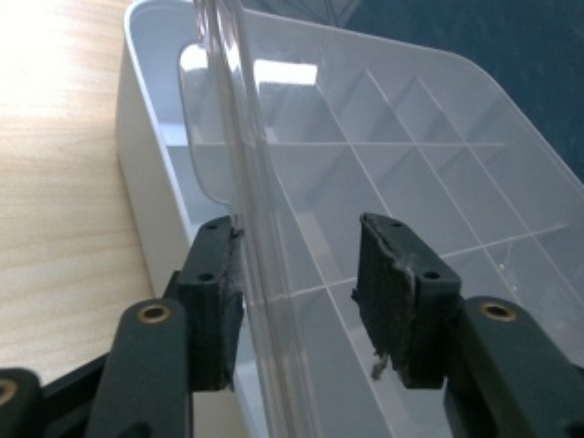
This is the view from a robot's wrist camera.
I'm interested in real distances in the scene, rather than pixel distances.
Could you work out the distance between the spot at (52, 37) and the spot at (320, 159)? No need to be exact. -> Estimated: 202 mm.
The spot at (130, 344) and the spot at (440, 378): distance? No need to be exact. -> Looks like 58 mm.
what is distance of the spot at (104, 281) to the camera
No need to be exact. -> I'd estimate 187 mm.
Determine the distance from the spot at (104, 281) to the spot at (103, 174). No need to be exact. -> About 67 mm, straight-line.
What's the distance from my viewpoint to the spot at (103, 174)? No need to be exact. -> That's 218 mm.
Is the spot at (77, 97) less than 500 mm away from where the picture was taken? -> Yes
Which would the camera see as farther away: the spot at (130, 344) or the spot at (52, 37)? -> The spot at (52, 37) sits farther back.
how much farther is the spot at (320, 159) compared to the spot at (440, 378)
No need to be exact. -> It's 143 mm farther away.
